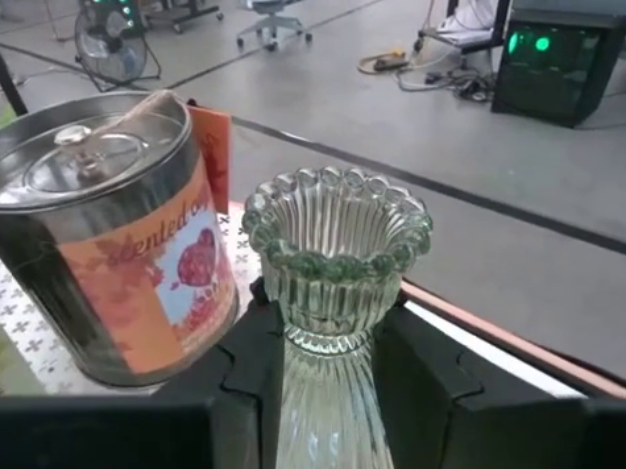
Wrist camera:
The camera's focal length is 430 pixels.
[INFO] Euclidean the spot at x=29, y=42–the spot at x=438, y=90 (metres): 3.73
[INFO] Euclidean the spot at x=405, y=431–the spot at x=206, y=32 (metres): 4.50
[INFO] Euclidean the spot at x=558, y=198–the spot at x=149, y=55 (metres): 3.17
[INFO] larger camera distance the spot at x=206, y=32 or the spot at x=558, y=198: spot at x=206, y=32
